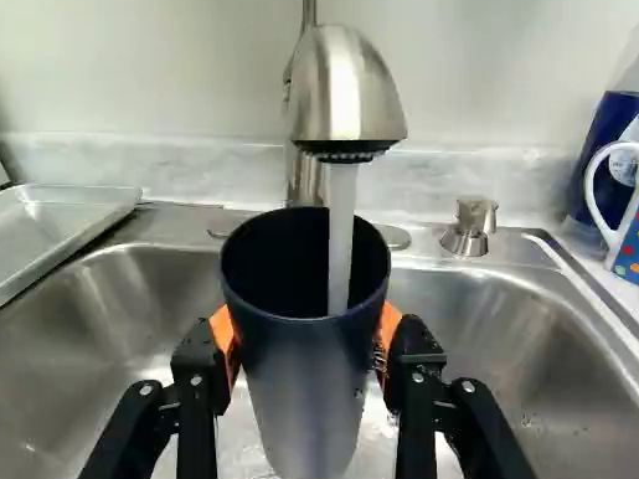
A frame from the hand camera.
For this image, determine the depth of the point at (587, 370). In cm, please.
24.8 cm
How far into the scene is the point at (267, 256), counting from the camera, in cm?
16.6 cm
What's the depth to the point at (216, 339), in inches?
5.3 in
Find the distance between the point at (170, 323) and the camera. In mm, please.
403 mm
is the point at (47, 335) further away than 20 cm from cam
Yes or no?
yes
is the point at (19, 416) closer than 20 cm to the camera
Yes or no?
no
